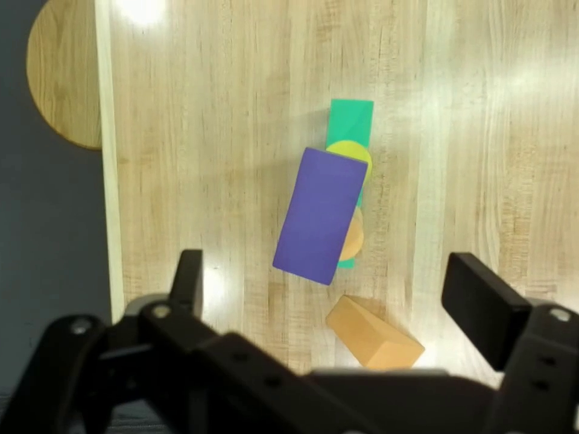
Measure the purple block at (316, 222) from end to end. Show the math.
Physical size ≈ 7.0 cm
Endpoints: (302, 276), (336, 154)
Size in pixels = √((336 - 302)² + (276 - 154)²) = 127 px
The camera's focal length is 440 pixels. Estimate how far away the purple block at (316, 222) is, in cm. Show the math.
Depth = focal length · physical size / size in pixels = 440 · 7.0 / 127 = 24.3 cm
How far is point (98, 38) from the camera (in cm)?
52.4
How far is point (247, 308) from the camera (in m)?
0.528
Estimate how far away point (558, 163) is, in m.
0.422
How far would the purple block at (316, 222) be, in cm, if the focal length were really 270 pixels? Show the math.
Depth = focal length · physical size / size in pixels = 270 · 7.0 / 127 = 14.9 cm
